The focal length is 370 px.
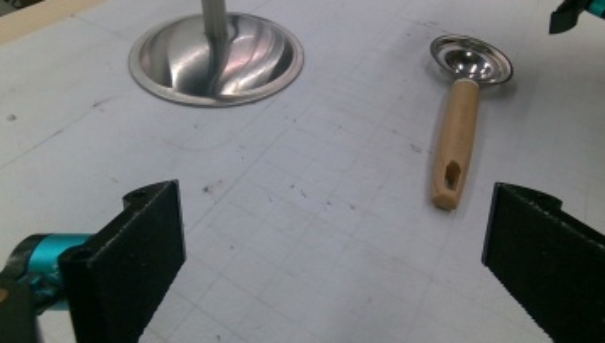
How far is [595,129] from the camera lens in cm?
30.1

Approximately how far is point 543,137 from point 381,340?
21.7cm

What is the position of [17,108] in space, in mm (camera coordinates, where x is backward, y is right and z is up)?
(-261, -205, 45)

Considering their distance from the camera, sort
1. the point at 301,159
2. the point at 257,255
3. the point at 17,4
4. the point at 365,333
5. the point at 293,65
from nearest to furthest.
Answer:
the point at 365,333 → the point at 257,255 → the point at 301,159 → the point at 293,65 → the point at 17,4

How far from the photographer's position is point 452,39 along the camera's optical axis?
1.150 feet

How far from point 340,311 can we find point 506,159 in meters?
0.173

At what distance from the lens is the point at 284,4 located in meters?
0.407

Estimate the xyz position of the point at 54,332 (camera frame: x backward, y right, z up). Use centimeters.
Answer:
(-16.3, -11.3, -7.3)

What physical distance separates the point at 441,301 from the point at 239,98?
0.645ft

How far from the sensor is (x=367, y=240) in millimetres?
211

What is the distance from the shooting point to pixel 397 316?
18.2 centimetres

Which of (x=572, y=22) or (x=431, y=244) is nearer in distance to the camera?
(x=431, y=244)

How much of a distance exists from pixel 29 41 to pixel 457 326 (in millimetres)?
396

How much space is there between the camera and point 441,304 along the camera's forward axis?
18.8 cm

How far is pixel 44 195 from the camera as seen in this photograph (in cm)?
21.3

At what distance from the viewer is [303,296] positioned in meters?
0.185

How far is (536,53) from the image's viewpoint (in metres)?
0.380

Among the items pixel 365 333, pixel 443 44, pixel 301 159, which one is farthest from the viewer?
pixel 443 44

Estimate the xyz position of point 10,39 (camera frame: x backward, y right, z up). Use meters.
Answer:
(-0.336, -0.270, 0.122)

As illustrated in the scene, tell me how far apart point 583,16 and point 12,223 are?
60.3cm

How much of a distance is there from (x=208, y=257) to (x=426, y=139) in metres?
0.178

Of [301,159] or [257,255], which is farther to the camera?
[301,159]

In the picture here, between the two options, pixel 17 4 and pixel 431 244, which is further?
pixel 17 4
